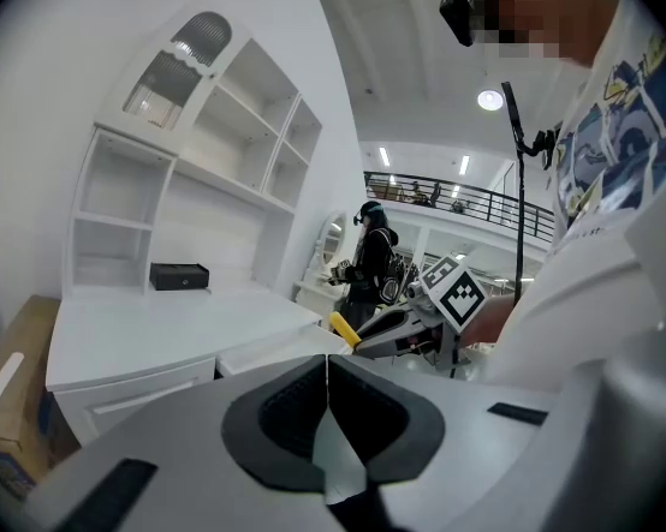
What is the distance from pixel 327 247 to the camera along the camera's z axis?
197.7cm

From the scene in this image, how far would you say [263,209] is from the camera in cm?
106.4

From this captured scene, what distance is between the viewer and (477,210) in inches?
126.55

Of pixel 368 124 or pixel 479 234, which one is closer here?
pixel 479 234

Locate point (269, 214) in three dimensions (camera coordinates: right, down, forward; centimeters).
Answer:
(-39.8, -32.9, 108.9)

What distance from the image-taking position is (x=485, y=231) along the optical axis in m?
3.089

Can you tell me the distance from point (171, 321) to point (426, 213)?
4133 mm

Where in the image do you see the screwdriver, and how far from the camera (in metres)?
(344, 330), 0.249 metres

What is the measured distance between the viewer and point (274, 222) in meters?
1.072

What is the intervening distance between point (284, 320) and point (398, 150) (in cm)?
532.8

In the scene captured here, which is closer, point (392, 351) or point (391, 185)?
point (392, 351)

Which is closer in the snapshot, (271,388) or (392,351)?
(271,388)

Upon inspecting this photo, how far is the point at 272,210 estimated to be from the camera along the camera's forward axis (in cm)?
105.3

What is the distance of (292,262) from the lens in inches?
57.35

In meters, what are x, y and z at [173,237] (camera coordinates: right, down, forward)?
(-0.704, -0.130, 0.641)

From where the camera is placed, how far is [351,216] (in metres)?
2.221

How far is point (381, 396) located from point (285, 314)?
0.768m

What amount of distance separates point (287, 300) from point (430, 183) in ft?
14.887
